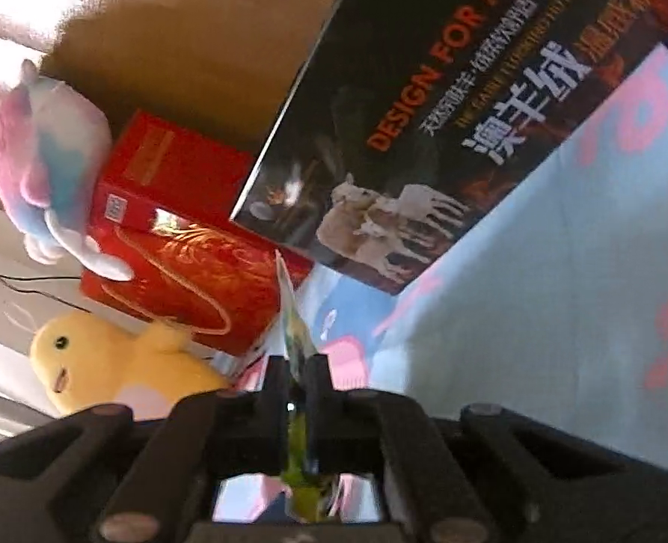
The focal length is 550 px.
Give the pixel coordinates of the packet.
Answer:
[289,309]

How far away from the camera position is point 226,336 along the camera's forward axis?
551 millimetres

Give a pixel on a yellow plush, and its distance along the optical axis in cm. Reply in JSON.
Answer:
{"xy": [114, 363], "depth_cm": 51.9}

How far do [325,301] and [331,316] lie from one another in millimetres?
30

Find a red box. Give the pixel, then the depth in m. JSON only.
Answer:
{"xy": [189, 234], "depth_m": 0.447}

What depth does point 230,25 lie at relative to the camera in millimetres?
397

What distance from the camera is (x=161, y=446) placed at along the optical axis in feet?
0.25

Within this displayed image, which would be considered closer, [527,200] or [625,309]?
[625,309]

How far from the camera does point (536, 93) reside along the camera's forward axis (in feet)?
0.49

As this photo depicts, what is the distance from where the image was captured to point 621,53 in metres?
0.13

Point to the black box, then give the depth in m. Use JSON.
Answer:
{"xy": [458, 55], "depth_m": 0.147}

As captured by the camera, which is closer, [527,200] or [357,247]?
[527,200]

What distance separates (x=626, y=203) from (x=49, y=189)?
1.376ft

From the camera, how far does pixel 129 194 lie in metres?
0.42

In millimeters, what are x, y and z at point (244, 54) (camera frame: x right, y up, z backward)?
(-71, 173, -421)

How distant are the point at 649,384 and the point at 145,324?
1.820ft

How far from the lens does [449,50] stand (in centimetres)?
14.6

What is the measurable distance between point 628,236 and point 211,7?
0.37 m

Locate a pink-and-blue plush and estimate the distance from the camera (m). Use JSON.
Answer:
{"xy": [47, 159], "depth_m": 0.408}

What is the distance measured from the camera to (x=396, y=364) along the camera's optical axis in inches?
8.67

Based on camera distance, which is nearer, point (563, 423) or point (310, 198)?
point (563, 423)

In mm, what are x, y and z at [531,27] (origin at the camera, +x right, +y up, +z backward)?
(54, 65, -134)
